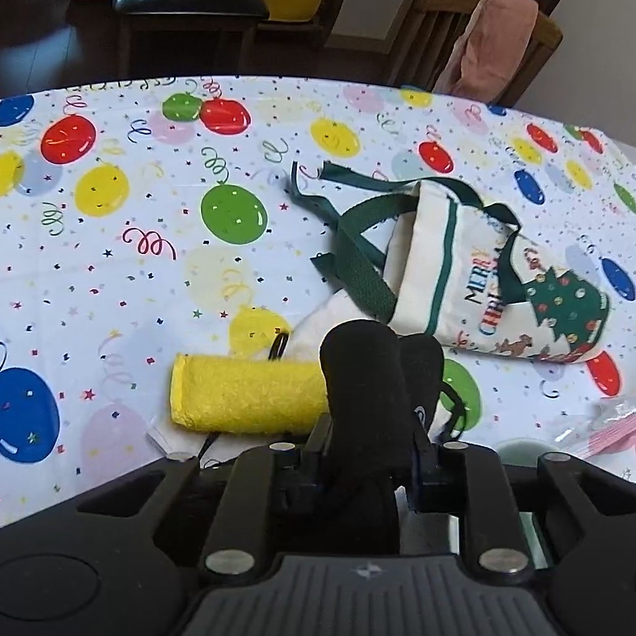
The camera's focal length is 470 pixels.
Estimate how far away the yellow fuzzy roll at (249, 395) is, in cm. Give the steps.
Physical span ≈ 3.4 cm
Endpoints: (247, 433), (251, 360)
Span in the image = √((251 − 247)² + (433 − 360)²) = 73 px
Depth = focal length × physical span / span in the image = 470 × 3.4 / 73 = 21.9 cm
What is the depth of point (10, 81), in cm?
114.0
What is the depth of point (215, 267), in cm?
26.3
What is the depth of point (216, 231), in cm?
27.5
